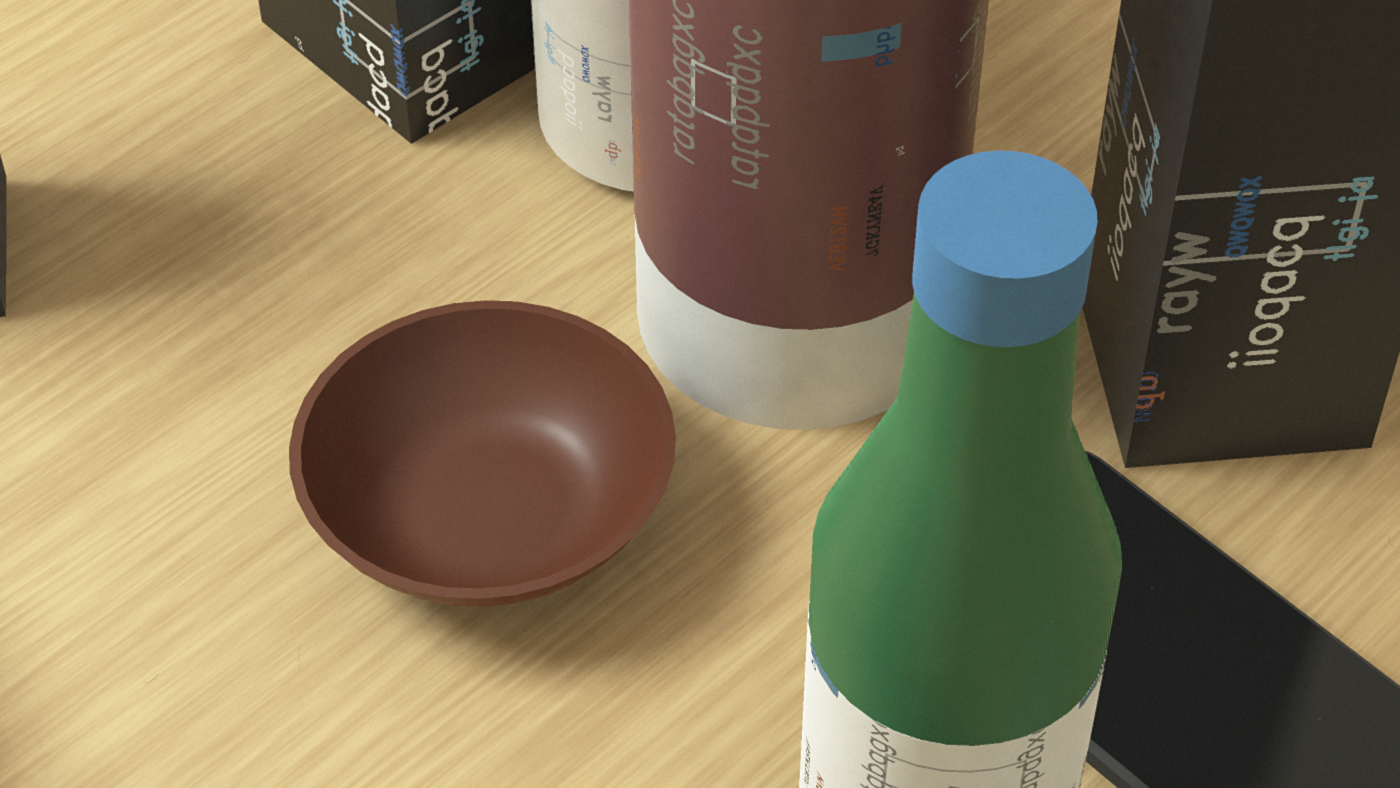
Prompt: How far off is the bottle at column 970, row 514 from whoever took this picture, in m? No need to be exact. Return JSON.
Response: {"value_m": 0.49}

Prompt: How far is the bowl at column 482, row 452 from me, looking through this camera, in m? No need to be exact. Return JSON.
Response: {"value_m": 0.72}

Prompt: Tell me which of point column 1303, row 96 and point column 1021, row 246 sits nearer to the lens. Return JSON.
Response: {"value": "point column 1021, row 246"}

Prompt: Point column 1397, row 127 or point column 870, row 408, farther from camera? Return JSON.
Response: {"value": "point column 870, row 408"}

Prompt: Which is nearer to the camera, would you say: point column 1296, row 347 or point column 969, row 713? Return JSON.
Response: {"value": "point column 969, row 713"}

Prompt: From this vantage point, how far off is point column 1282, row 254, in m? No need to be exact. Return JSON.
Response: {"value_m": 0.66}

